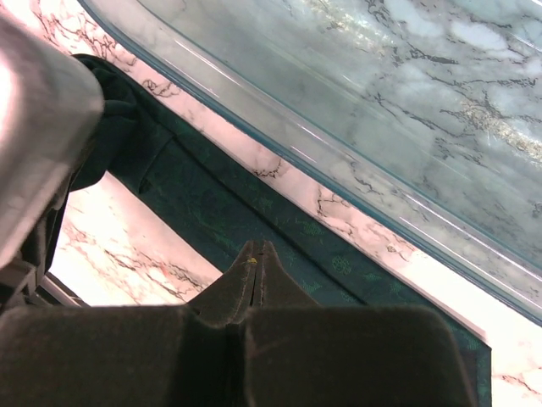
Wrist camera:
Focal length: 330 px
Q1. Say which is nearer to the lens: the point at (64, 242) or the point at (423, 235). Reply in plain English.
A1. In the comparison between the point at (64, 242) and the point at (423, 235), the closer to the camera is the point at (423, 235).

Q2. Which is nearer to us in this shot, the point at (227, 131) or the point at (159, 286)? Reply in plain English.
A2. Between the point at (227, 131) and the point at (159, 286), the one that comes first in depth is the point at (227, 131).

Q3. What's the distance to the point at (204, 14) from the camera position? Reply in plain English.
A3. The distance from the camera to the point at (204, 14) is 7.1 in.

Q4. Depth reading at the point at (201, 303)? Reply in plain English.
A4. The point at (201, 303) is at a depth of 3.2 in.

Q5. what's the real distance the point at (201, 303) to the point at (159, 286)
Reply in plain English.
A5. Straight-line distance, the point at (201, 303) to the point at (159, 286): 7.5 in.

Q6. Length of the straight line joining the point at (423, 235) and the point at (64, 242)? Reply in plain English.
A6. A string stretched from the point at (423, 235) to the point at (64, 242) would measure 10.7 in.

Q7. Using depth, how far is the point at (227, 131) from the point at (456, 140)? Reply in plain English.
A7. The segment joining the point at (227, 131) and the point at (456, 140) has a length of 4.8 in.

